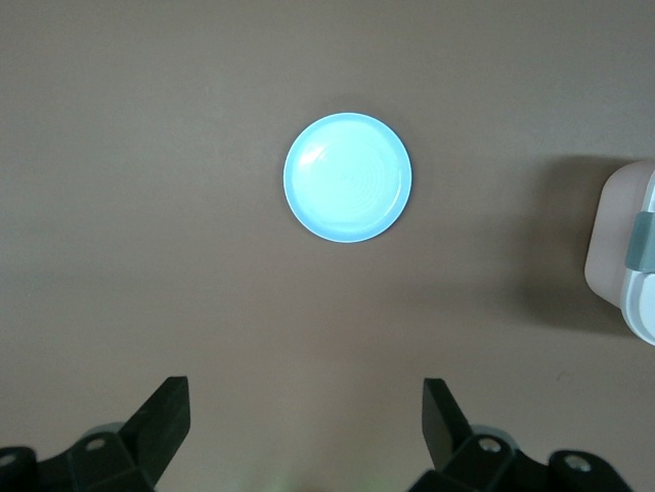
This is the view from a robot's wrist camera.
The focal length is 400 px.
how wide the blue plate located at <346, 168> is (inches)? about 7.3 inches
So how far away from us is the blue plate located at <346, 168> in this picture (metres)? about 0.583 metres
